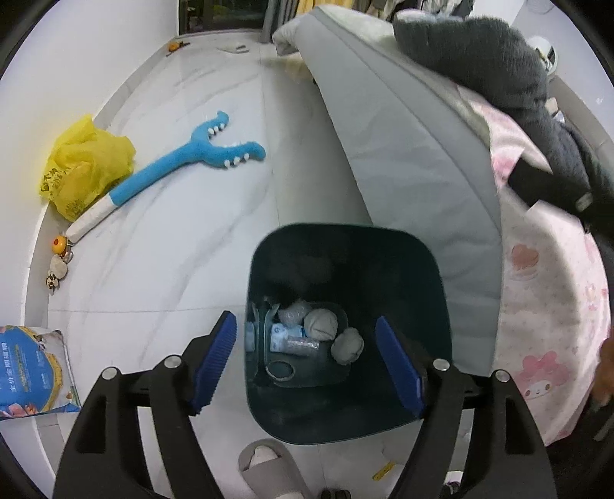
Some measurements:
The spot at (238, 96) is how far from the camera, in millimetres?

789 millimetres

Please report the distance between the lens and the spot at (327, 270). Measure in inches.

14.4 inches

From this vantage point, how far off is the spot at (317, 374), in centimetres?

43.0 centimetres

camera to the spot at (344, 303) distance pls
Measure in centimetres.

49.3 centimetres

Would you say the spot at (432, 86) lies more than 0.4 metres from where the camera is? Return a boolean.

false

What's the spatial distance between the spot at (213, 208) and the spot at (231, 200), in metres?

0.051 metres

